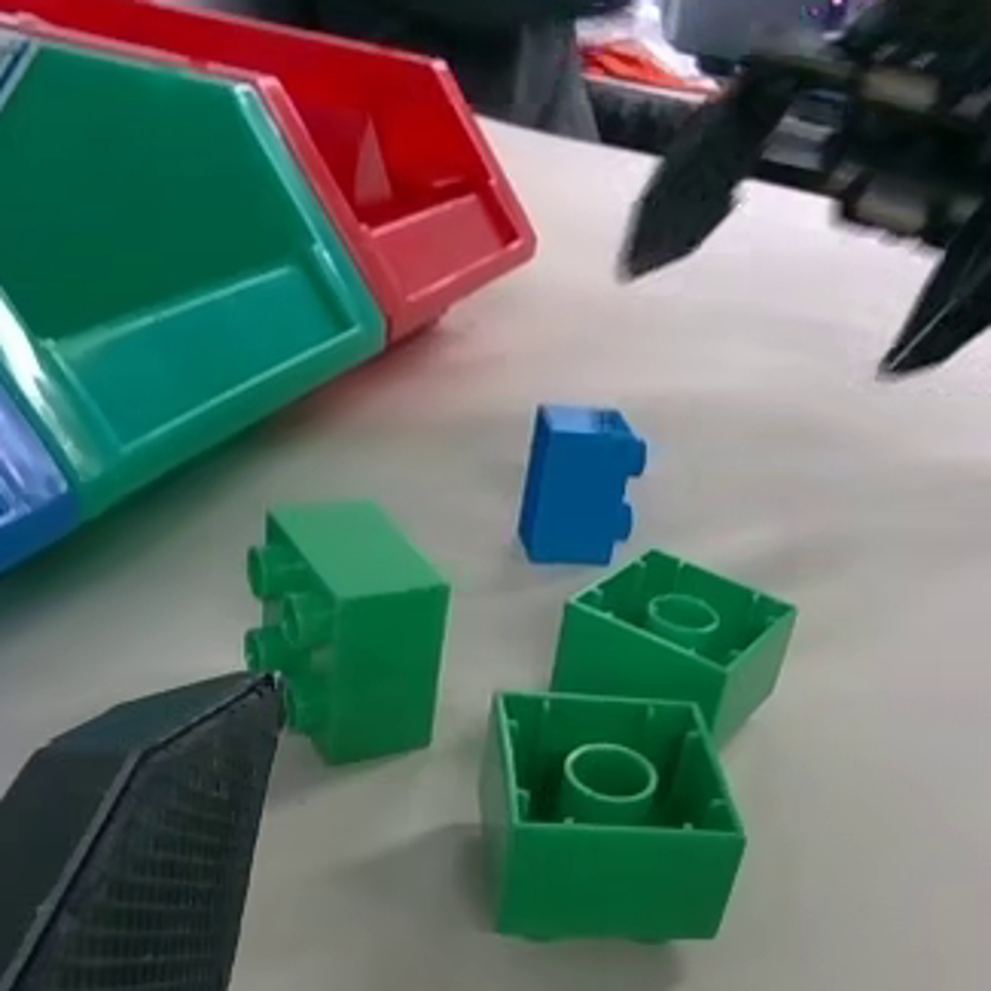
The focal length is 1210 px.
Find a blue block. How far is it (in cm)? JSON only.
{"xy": [586, 449], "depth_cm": 25.8}
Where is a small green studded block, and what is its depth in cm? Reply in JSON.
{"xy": [355, 602], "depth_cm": 18.0}
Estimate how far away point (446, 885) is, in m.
0.173
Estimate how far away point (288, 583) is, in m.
0.197
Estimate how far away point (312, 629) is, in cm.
18.2
